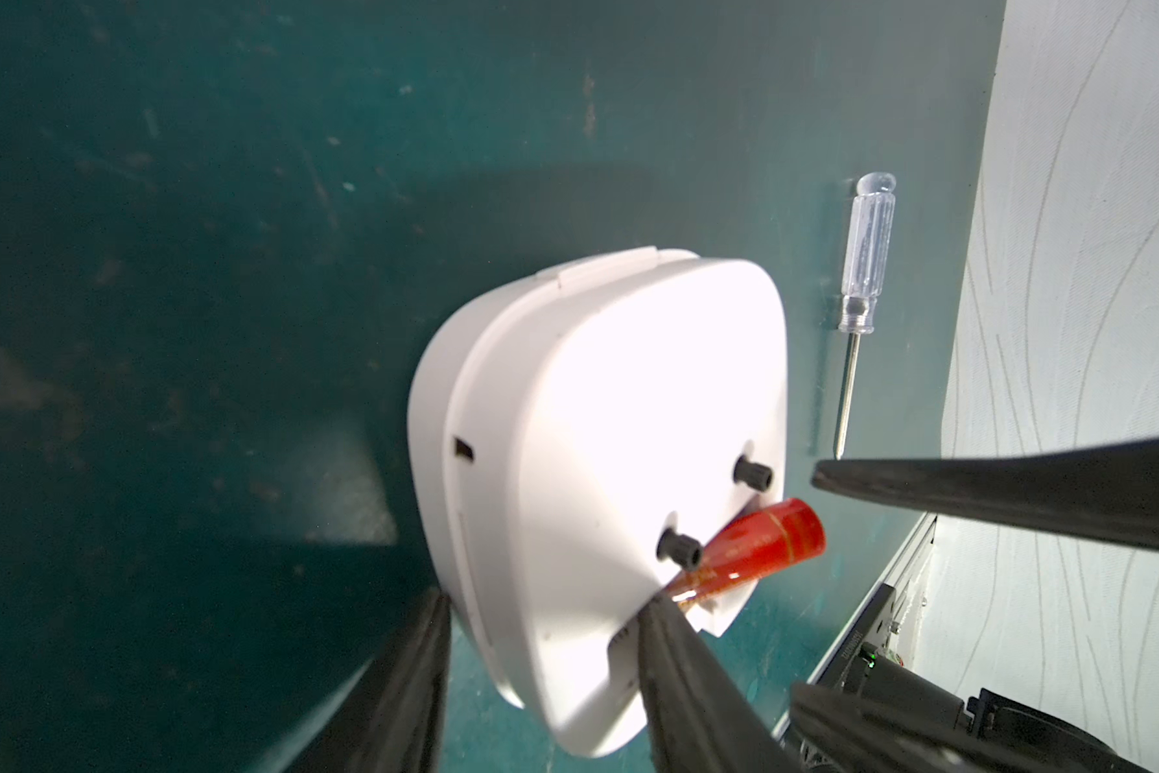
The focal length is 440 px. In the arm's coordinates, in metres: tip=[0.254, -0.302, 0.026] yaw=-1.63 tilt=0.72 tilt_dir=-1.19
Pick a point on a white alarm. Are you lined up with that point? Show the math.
White alarm: at (601, 433)
Spot straight below the gripper: (546, 620)
Offset right in the picture ≈ 0.000 m
Offset up in the picture ≈ 0.043 m
Picture right, in the arm's axes = (cos(yaw), sin(yaw)) = (cos(-1.63), sin(-1.63)) = (-0.059, -0.998)
Picture up, in the arm's axes = (-sin(yaw), cos(yaw)) = (0.998, -0.059)
Move = offset right · picture right + offset up · picture up = 0.000 · (-0.059, -0.998) + 0.043 · (0.998, -0.059) = (0.043, -0.003) m
Target = tip + move = (0.254, -0.302) + (0.043, -0.003) = (0.297, -0.305) m
Length of the move = √(0.043² + (-0.003)²) = 0.043 m
Lined up (within 0.02 m)? 0.043 ≥ 0.02, so no
